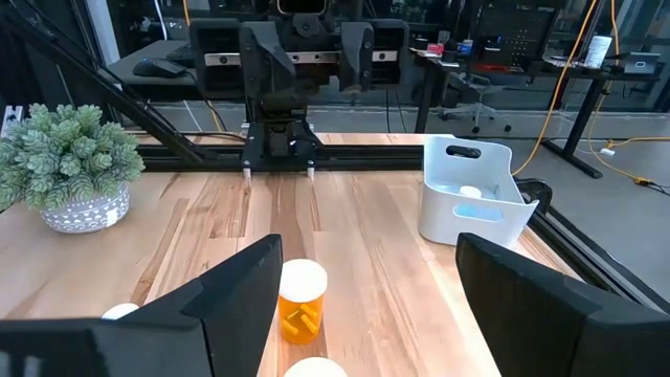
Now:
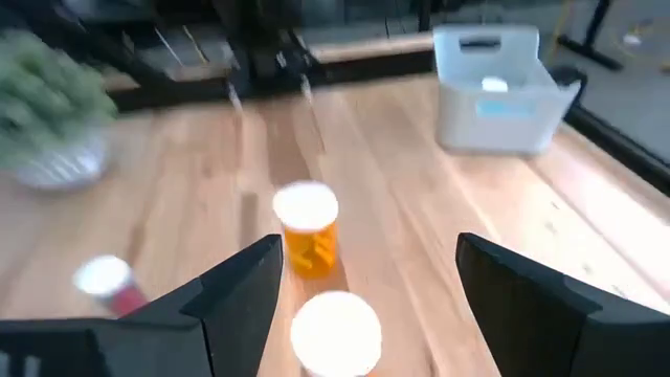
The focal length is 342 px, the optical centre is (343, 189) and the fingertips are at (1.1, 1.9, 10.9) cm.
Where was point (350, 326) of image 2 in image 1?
out of view
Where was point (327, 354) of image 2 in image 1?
out of view
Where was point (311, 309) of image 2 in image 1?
[295, 372]
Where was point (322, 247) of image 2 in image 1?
[308, 316]
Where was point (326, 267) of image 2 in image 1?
[309, 335]
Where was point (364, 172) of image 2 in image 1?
[352, 251]
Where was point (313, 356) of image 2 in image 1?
out of view
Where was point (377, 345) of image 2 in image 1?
out of view
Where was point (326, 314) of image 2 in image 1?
[308, 375]
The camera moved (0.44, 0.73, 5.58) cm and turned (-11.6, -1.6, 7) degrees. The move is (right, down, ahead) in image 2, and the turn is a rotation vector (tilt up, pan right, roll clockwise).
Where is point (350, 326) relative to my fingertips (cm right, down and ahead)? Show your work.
Same point in image 1: out of view, so can't triangulate
Estimated depth ≈ 17.5 cm
Right of the camera = (x - centre x) * depth / focal length = (350 - 343) * 17.5 / 342 = 0.4 cm
Down from the camera = (y - centre y) * depth / focal length = (326 - 189) * 17.5 / 342 = 7.0 cm
From the fingertips = (right, down, depth) - fingertips = (0.4, 7.0, 17.5) - (1.1, 1.9, 10.9) = (-0.7, 5.1, 6.6) cm
Is that point where the fingertips would close? no
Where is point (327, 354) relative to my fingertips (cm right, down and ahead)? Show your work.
Same point in image 1: out of view, so can't triangulate
Estimated depth ≈ 16.5 cm
Right of the camera = (x - centre x) * depth / focal length = (327 - 343) * 16.5 / 342 = -0.8 cm
Down from the camera = (y - centre y) * depth / focal length = (354 - 189) * 16.5 / 342 = 8.0 cm
From the fingertips = (right, down, depth) - fingertips = (-0.8, 8.0, 16.5) - (1.1, 1.9, 10.9) = (-1.9, 6.1, 5.6) cm
Is that point where the fingertips would close? no
